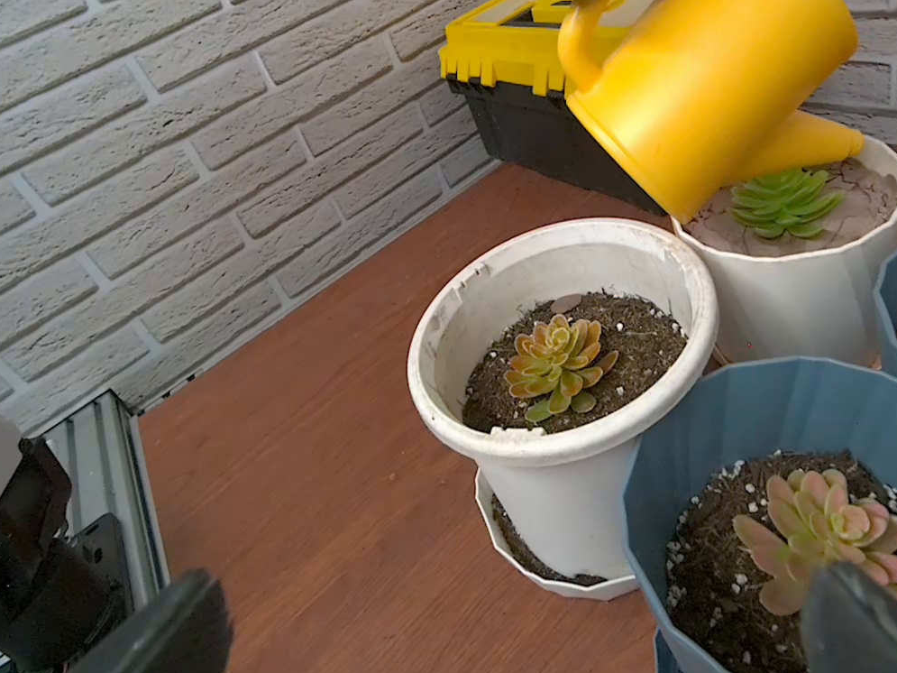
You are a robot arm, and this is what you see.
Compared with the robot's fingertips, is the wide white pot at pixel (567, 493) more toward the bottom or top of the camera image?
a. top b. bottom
a
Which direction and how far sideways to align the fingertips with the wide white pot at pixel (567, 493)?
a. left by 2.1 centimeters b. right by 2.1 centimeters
b
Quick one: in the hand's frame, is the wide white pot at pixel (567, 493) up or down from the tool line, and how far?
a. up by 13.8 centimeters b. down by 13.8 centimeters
b
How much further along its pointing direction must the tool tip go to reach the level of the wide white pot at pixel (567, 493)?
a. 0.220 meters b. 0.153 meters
b
